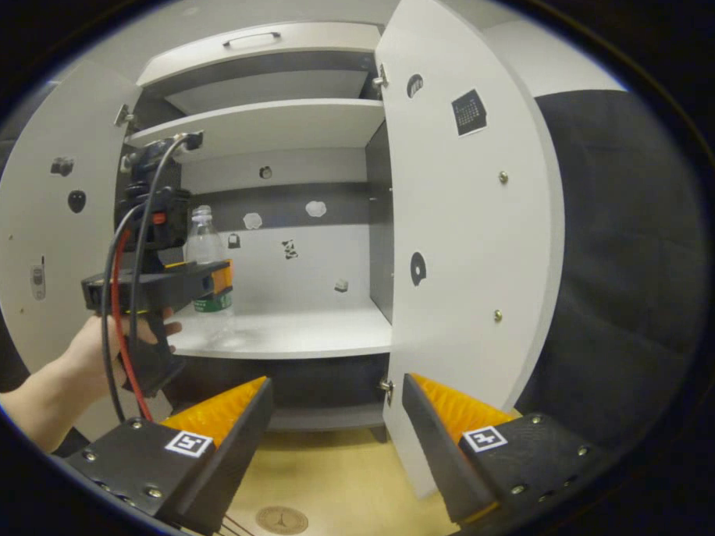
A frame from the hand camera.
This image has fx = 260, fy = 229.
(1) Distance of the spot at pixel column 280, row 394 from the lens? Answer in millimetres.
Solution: 508 millimetres
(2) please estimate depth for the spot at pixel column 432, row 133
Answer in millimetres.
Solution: 209 millimetres
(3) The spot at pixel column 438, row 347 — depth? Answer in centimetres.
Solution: 23.5 centimetres
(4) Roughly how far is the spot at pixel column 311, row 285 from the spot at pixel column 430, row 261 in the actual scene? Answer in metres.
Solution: 0.426 metres
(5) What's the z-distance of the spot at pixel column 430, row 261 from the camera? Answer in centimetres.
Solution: 25.3 centimetres
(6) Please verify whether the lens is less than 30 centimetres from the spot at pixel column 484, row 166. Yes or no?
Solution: Yes
